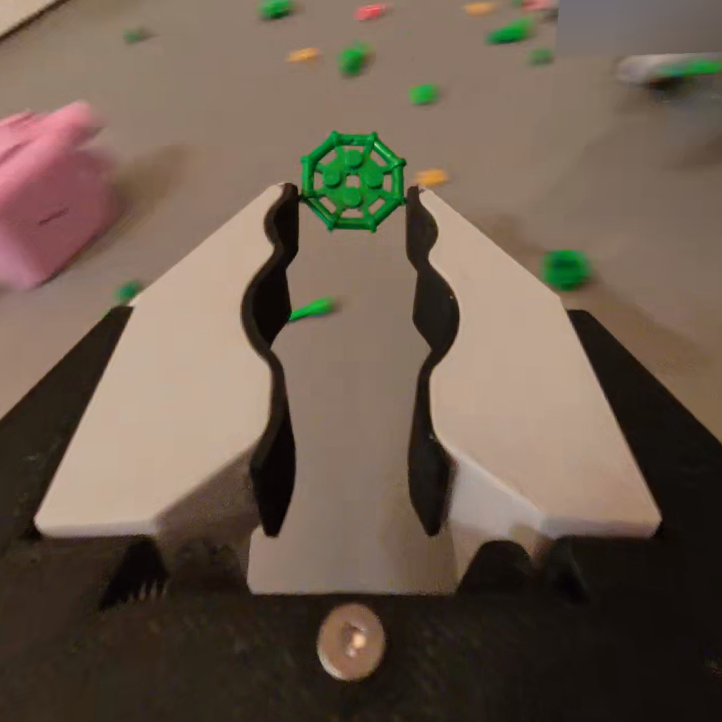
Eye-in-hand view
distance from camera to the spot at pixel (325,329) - 222 mm
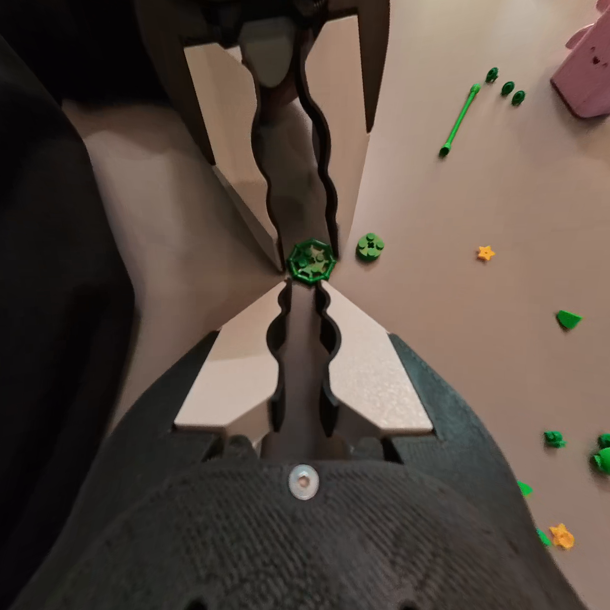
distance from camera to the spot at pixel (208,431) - 63 mm
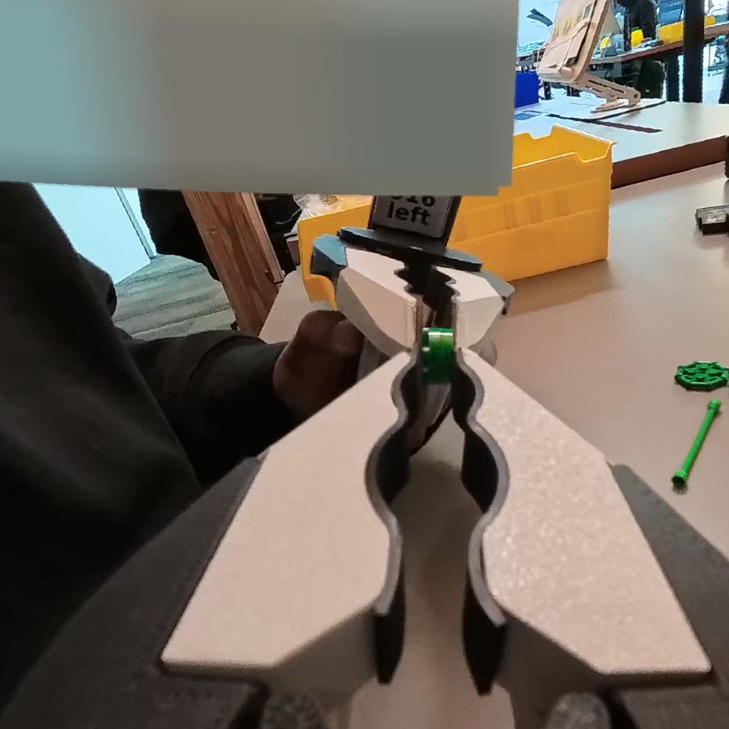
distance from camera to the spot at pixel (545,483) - 86 mm
